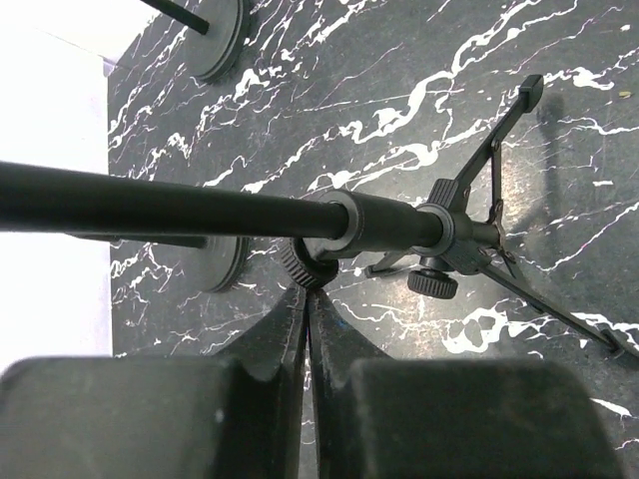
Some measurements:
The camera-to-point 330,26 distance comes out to 0.358 metres.
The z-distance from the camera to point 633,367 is 0.195 metres.
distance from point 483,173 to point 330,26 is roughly 0.209 metres
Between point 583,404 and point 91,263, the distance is 0.671 metres.
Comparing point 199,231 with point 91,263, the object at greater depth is point 91,263.
